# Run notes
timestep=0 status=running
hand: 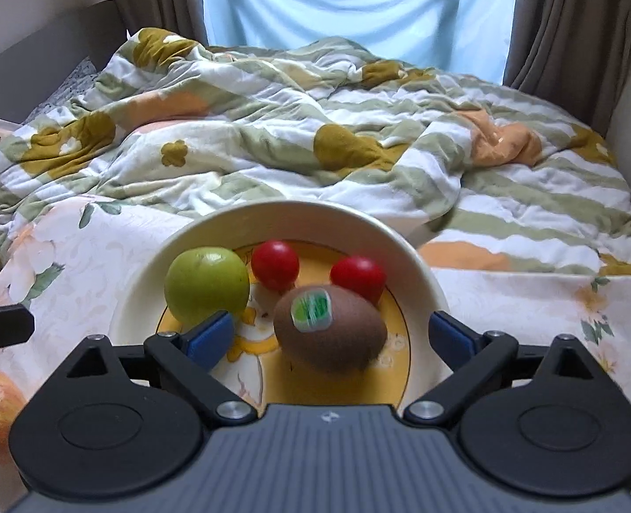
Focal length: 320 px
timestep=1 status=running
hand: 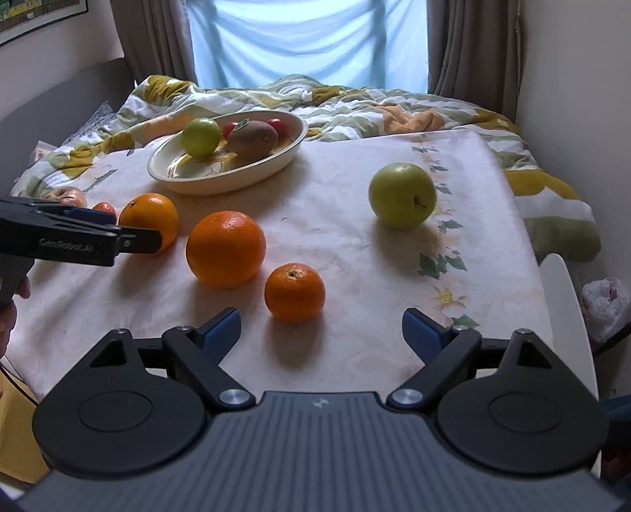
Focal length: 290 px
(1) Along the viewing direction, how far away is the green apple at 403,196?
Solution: About 0.21 m
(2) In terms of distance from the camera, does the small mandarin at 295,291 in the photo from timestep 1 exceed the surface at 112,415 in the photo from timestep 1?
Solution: Yes
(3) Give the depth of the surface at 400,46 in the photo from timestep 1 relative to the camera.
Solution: About 1.20 m
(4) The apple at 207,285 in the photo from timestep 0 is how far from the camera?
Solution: About 0.17 m
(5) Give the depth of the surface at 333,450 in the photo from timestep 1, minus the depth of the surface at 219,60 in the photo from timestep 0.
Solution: -0.72 m
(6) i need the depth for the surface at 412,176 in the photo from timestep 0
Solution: About 0.46 m
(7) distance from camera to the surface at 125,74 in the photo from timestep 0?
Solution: About 0.79 m
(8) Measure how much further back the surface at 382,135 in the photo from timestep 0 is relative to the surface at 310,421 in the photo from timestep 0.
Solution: About 0.61 m
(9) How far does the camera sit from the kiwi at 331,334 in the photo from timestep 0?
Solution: About 0.15 m
